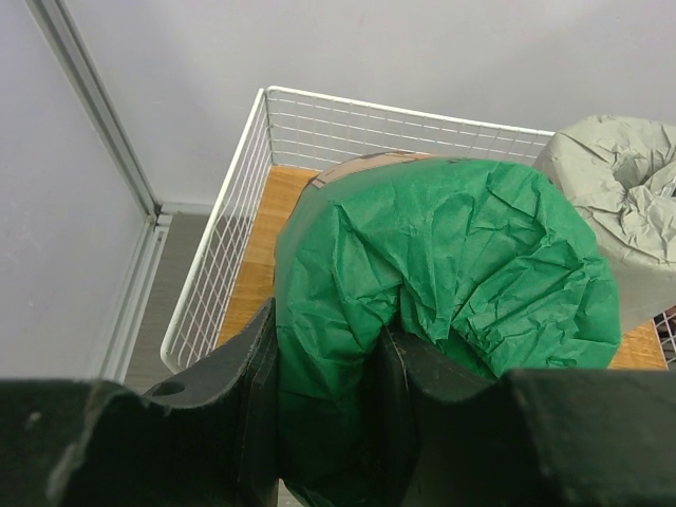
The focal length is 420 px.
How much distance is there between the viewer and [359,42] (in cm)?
55.3

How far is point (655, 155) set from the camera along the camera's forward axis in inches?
8.11

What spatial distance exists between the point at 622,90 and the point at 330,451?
706 mm

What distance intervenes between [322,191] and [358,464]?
0.246ft

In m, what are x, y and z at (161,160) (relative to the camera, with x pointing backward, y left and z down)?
(-0.746, 0.322, -0.173)

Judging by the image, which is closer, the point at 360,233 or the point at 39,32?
the point at 360,233

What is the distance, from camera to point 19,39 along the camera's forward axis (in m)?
0.480

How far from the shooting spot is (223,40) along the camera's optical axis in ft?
1.821

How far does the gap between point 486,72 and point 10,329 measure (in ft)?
2.296

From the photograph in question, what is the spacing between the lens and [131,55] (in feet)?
1.885

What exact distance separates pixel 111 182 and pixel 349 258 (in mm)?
732

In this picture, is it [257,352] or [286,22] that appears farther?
[286,22]

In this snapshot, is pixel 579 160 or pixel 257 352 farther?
pixel 579 160

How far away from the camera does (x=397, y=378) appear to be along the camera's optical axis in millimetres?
86

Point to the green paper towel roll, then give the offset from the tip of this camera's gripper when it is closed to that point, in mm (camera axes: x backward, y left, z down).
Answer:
(465, 264), offset (43, -36, -16)

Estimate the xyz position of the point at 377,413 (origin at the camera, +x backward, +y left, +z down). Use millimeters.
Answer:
(-109, -10, 42)

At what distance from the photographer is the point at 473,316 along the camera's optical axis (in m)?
0.109

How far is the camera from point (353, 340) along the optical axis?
10.3cm
